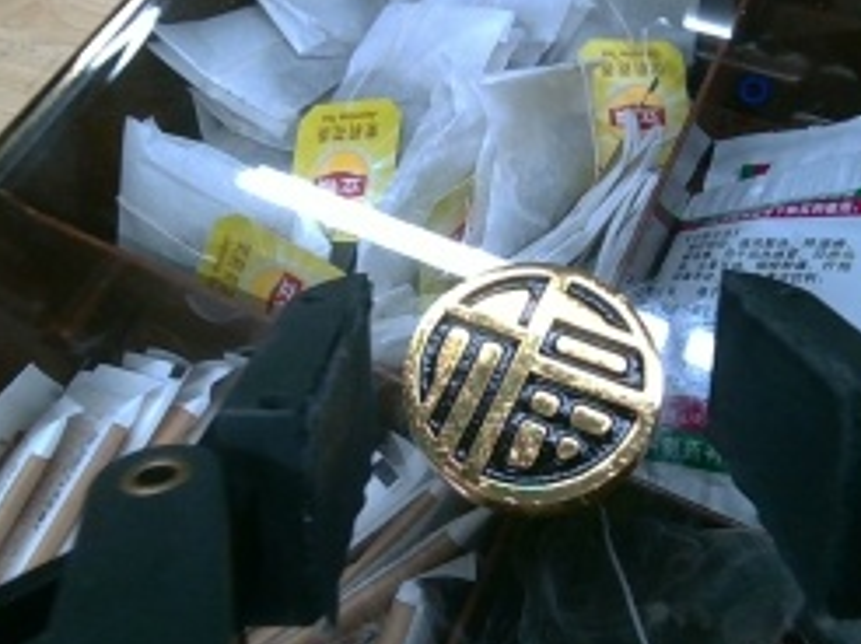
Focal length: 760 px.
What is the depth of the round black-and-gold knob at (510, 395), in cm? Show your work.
Real size ≈ 2.8 cm
Endpoints: (416, 443), (645, 329)
Size in pixels = √((645 - 416)² + (443 - 329)²) = 256 px
Depth = focal length × real size / size in pixels = 760 × 2.8 / 256 = 8.3 cm
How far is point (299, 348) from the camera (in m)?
0.081
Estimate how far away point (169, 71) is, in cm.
17.9
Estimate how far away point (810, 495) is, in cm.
7.5
